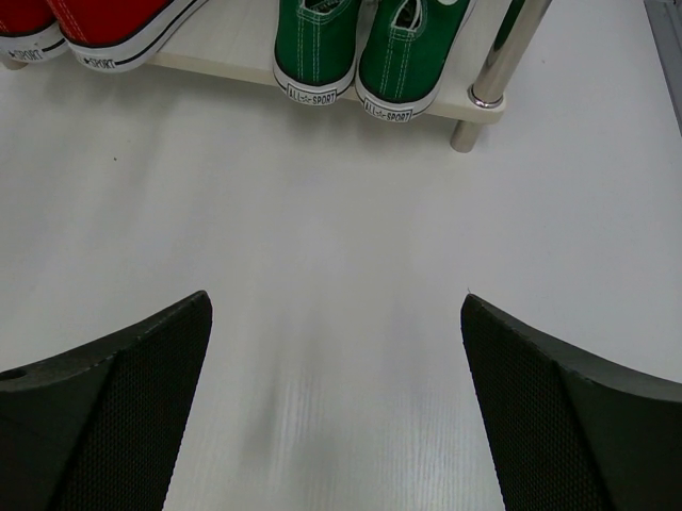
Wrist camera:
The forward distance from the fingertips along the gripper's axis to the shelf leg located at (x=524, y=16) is 22.3 cm.
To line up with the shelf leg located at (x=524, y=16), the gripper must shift right.
